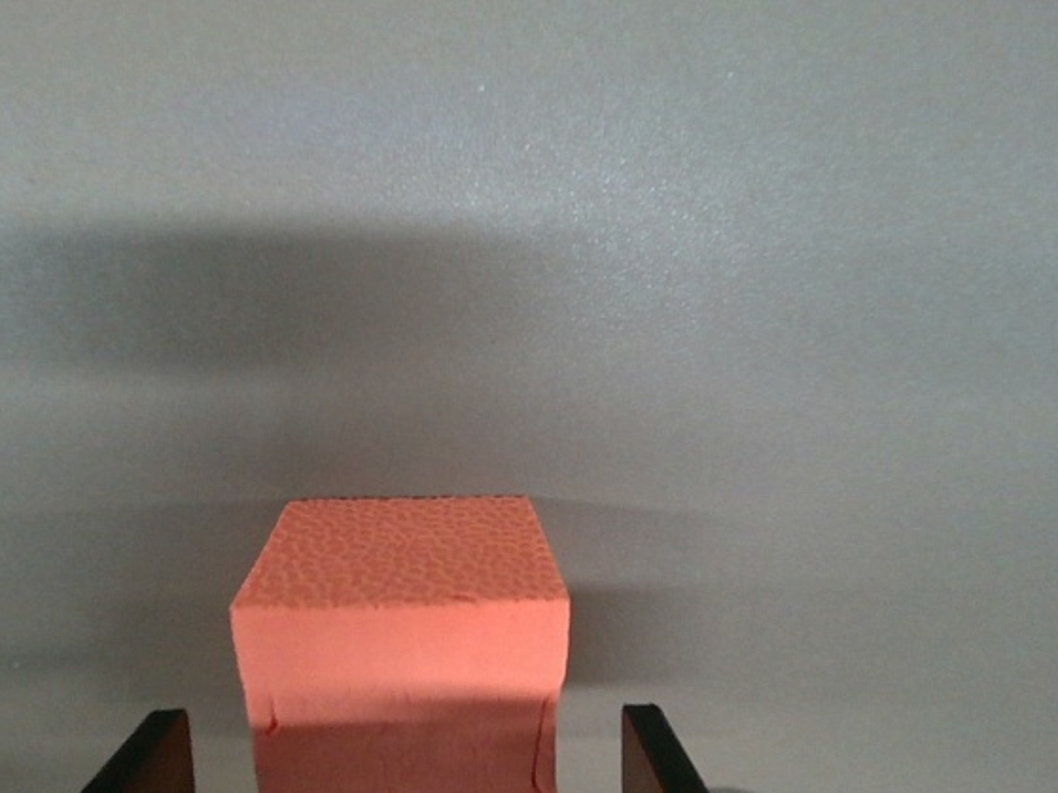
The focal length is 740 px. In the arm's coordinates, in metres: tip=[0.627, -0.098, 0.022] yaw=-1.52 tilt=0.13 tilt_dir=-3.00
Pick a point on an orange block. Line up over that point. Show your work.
Orange block: at (404, 623)
Spot straight below the gripper: (408, 723)
Error right in the picture ≈ 0.002 m
Error up in the picture ≈ 0.039 m
Picture right, in the arm's axes = (cos(yaw), sin(yaw)) = (cos(-1.52), sin(-1.52)) = (0.051, -0.999)
Picture up, in the arm's axes = (-sin(yaw), cos(yaw)) = (0.999, 0.051)
Move = error right × picture right + error up × picture up = 0.002 × (0.051, -0.999) + 0.039 × (0.999, 0.051) = (0.039, 0.000) m
Goal = tip + move = (0.627, -0.098) + (0.039, 0.000) = (0.666, -0.098) m
Length of the move = √(0.039² + 0.000²) = 0.039 m
Lined up already (within 0.02 m)? 0.039 ≥ 0.02, so no
